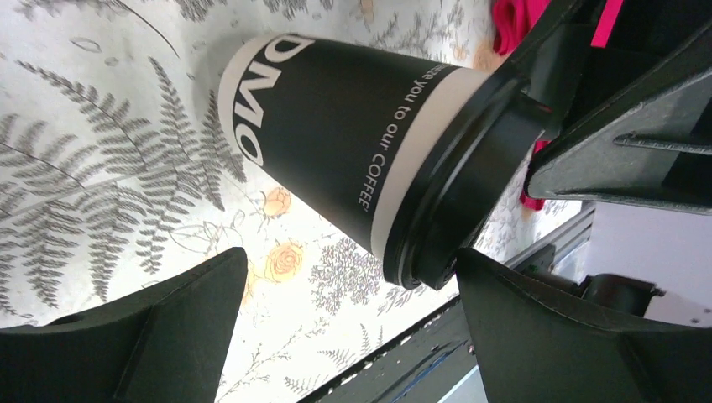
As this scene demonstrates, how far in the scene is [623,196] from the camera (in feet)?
0.459

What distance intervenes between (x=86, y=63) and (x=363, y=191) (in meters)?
0.124

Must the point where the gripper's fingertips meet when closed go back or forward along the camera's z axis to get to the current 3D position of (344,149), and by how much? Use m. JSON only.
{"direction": "back", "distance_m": 0.030}

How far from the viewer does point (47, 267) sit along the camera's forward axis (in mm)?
148

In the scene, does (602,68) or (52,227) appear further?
(602,68)

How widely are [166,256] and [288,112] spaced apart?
4.01 inches

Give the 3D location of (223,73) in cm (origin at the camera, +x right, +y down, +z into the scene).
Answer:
(-6.0, -5.9, 16.0)

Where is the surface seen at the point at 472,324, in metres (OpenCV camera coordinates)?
(0.041, 0.043, 0.129)

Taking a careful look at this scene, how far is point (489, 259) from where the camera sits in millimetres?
124

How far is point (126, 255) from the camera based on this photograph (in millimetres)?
166

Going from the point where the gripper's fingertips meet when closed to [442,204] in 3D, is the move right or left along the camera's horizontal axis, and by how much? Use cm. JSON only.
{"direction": "right", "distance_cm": 2.7}

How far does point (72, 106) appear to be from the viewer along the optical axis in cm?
14.2

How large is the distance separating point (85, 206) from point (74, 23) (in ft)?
0.237

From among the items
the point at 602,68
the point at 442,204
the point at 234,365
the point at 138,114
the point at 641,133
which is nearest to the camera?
the point at 442,204

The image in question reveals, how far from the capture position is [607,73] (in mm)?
178

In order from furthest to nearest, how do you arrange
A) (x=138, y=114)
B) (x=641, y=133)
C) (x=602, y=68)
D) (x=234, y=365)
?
(x=234, y=365), (x=602, y=68), (x=138, y=114), (x=641, y=133)

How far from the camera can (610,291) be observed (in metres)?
0.408

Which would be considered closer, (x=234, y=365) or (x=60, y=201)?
(x=60, y=201)

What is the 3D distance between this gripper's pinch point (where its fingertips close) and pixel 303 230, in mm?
90

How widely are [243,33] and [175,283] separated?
0.134 metres

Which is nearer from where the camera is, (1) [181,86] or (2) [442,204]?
(2) [442,204]

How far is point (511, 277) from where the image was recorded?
0.105m

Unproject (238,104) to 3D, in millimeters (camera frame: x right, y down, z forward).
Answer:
(-50, -43, 153)

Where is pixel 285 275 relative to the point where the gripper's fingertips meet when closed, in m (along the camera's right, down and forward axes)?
(-0.044, 0.026, 0.082)

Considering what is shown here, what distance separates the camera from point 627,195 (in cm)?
14.0

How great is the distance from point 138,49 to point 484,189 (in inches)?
5.96
